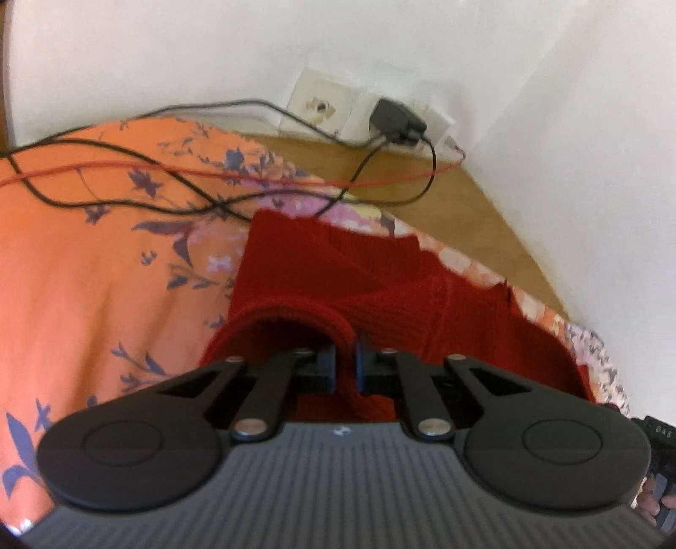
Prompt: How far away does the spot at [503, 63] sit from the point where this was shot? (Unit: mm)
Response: 412 mm.

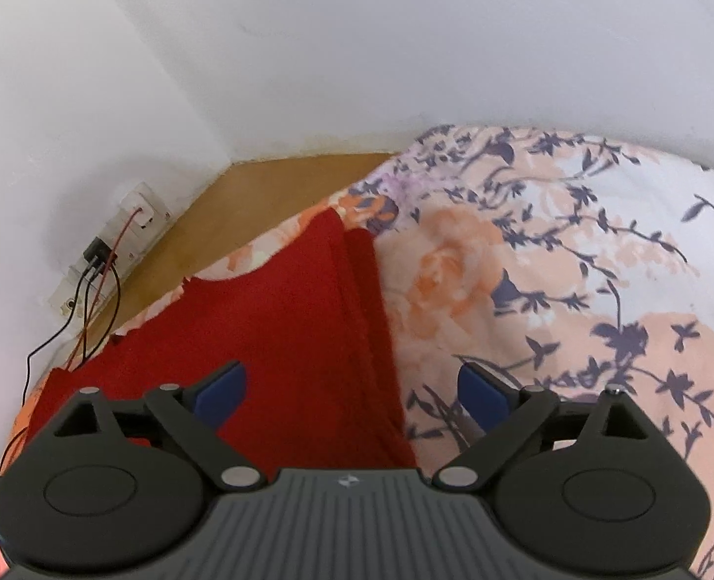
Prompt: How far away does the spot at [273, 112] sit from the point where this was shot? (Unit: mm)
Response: 443 mm.

